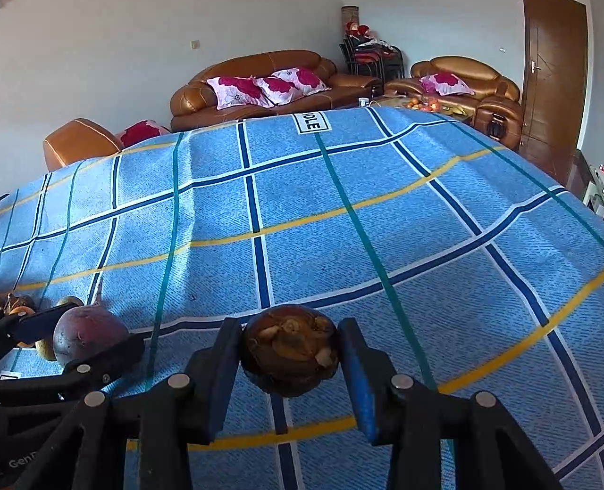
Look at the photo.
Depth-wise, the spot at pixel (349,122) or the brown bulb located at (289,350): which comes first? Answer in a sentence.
The closer one is the brown bulb located at (289,350).
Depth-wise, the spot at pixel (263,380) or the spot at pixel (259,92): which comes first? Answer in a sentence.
The closer one is the spot at pixel (263,380).
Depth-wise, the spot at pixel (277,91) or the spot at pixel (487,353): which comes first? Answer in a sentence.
The closer one is the spot at pixel (487,353).
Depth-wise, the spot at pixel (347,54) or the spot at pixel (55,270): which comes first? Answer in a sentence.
The closer one is the spot at pixel (55,270).
